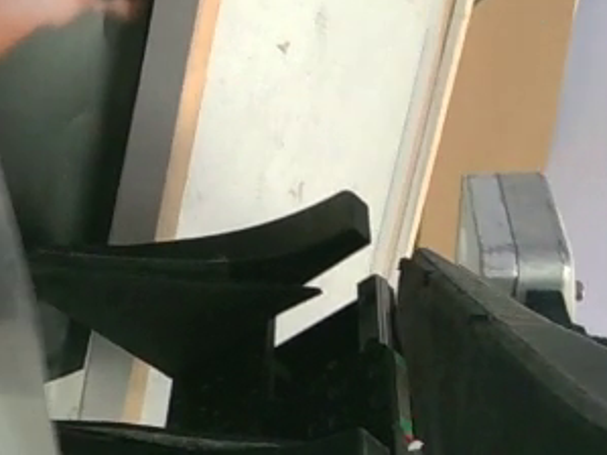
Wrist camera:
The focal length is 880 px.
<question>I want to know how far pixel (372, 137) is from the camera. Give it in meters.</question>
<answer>0.559</answer>
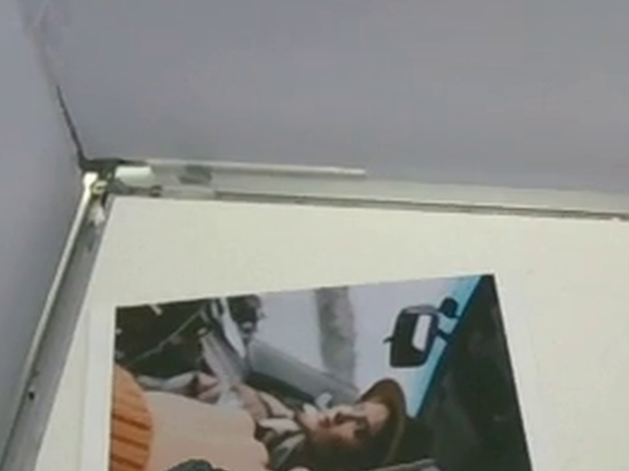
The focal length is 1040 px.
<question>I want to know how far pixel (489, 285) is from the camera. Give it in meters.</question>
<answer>0.758</answer>
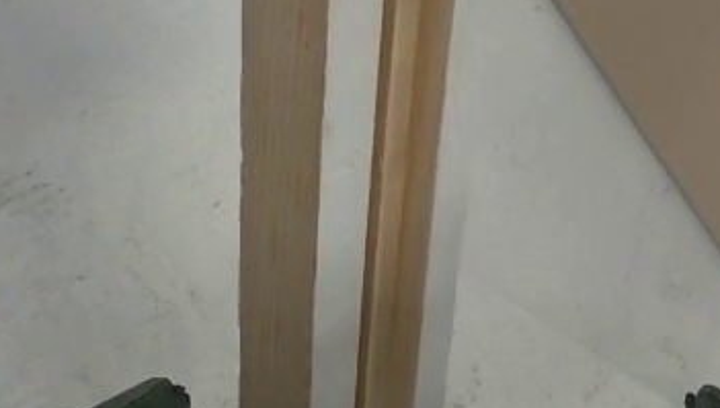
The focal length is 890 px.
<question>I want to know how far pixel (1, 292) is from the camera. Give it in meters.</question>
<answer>0.234</answer>
